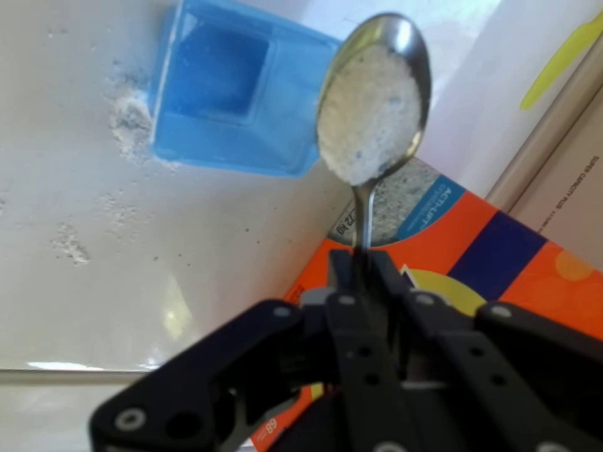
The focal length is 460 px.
**Estimate depth: point (118, 356). Answer in centimeters. Format: JSON**
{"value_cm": 28.6}

**Report the depth value at the blue scoop located at (245, 137). Answer in centimeters. Format: JSON**
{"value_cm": 22.2}

**Work out how much farther point (571, 19) lies from the camera than point (15, 112) does. Answer in centimeters. Format: JSON**
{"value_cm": 17.2}

**checking depth order, the shiny metal spoon located at (363, 210) or point (260, 328) nearer the camera? Format: JSON**
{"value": "point (260, 328)"}

**Quick one: point (506, 94) nearer the lens than point (120, 240)? Format: JSON**
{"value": false}

**what's the real distance point (15, 112) to the shiny metal spoon located at (363, 210)
Answer in centimeters. Format: JSON**
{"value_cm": 14.6}

**What distance is point (446, 31) from the camera at? Answer in centimeters. Format: JSON**
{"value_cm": 29.2}

